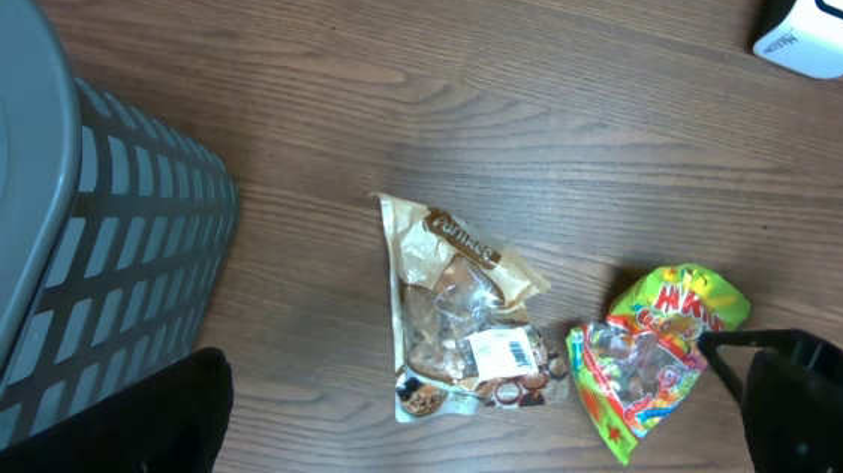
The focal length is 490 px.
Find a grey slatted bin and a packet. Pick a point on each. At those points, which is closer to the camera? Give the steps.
Grey slatted bin: at (117, 193), depth ≈ 21.0 cm
Packet: at (637, 359), depth ≈ 40.2 cm
Comparison: 21.0 < 40.2
Closer to the camera: grey slatted bin
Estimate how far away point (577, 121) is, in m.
0.44
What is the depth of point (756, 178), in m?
0.46
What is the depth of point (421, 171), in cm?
42.7
